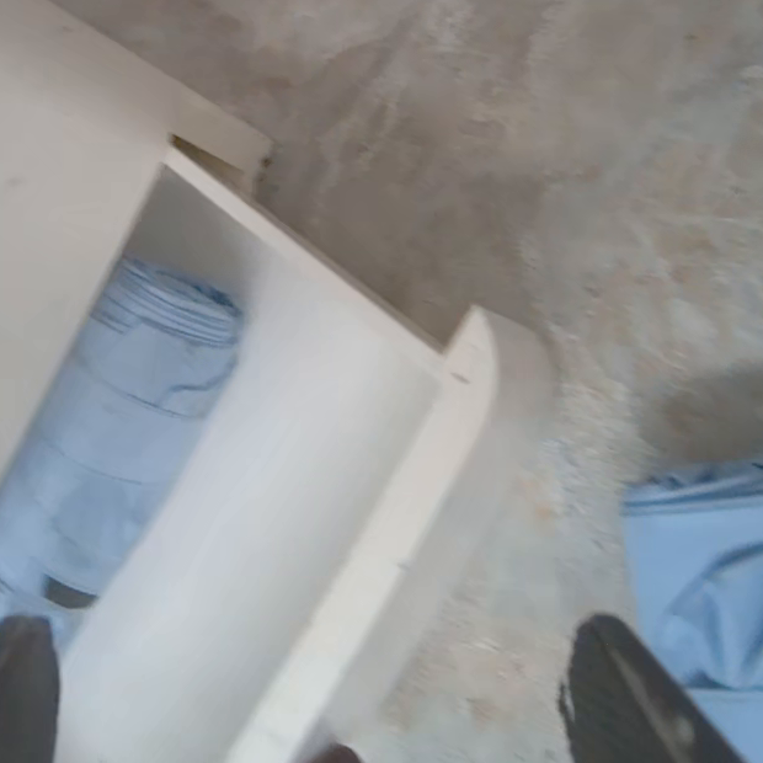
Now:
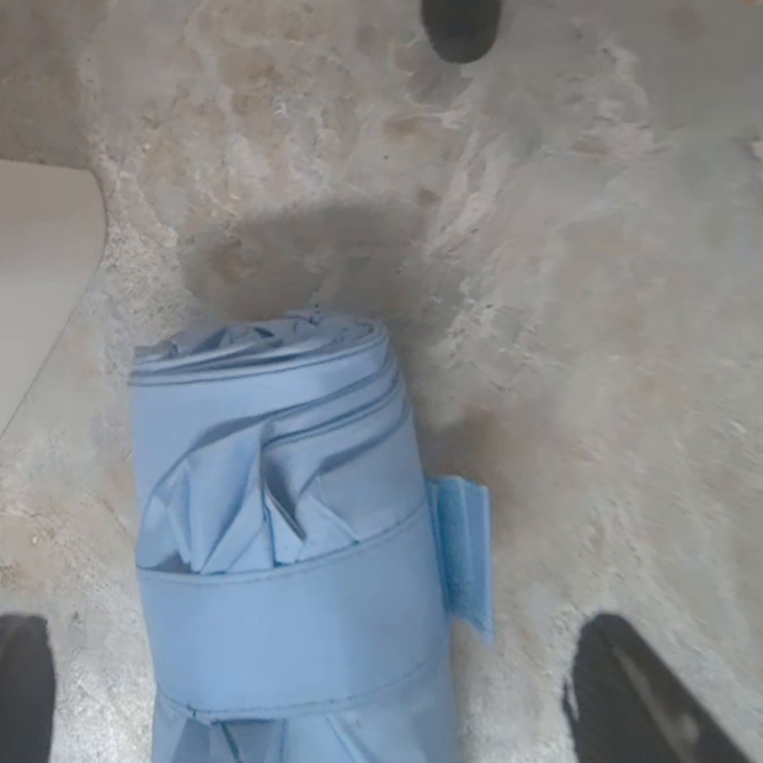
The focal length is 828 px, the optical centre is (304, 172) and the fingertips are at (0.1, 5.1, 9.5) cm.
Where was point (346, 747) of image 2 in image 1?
out of view
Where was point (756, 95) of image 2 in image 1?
out of view
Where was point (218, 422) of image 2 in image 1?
[734, 547]
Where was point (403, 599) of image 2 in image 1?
out of view
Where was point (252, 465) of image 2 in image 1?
out of view
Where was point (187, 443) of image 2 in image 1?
[702, 566]
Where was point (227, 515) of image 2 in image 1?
[761, 631]
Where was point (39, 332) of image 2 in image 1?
[513, 474]
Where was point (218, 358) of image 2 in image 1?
[723, 488]
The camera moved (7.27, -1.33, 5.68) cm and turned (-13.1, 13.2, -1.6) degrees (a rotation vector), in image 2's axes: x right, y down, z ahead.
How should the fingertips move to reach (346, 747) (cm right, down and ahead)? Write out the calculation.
In image 1: out of view, so can't triangulate
Estimated depth ≈ 17.2 cm
Right of the camera ≈ 0.9 cm
Down from the camera ≈ 11.1 cm
Offset = (right, down, depth) − fingertips = (0.9, 11.1, 17.2) − (0.1, 5.1, 9.5) = (0.8, 6.0, 7.7) cm
Between the fingers? no
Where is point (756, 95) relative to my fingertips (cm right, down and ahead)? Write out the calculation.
In image 1: out of view, so can't triangulate
Estimated depth ≈ 19.2 cm
Right of the camera = (x − centre x) × depth / focal length = (756 − 304) × 19.2 / 828 = 10.5 cm
Down from the camera = (y − centre y) × depth / focal length = (95 − 172) × 19.2 / 828 = -1.8 cm
Offset = (right, down, depth) − fingertips = (10.5, -1.8, 19.2) − (0.1, 5.1, 9.5) = (10.4, -6.9, 9.7) cm
Between the fingers? no
